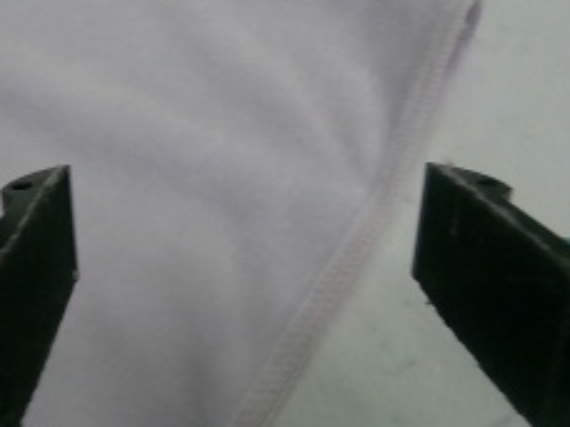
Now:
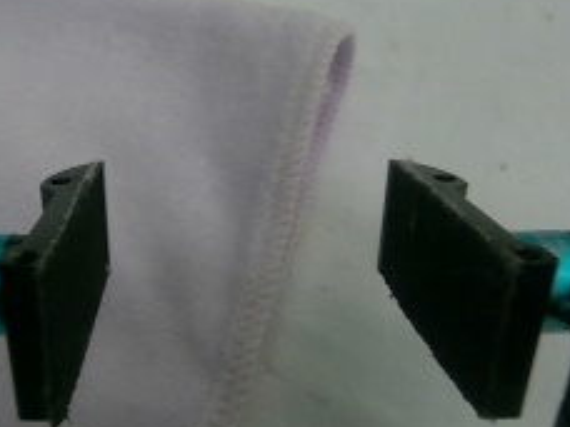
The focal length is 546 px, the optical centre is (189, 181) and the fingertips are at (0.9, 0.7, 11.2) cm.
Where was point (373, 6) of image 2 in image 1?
out of view
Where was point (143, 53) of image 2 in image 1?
[323, 12]
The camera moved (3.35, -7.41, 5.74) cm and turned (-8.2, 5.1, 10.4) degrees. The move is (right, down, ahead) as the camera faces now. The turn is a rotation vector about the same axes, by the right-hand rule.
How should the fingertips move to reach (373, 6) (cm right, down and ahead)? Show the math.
In image 1: out of view, so can't triangulate
Depth by eye: about 16.0 cm
Right of the camera = (x - centre x) * depth / focal length = (373 - 189) * 16.0 / 546 = 5.4 cm
Down from the camera = (y - centre y) * depth / focal length = (6 - 181) * 16.0 / 546 = -5.1 cm
Offset = (right, down, depth) - fingertips = (5.4, -5.1, 16.0) - (0.9, 0.7, 11.2) = (4.5, -5.8, 4.8) cm
Between the fingers? no
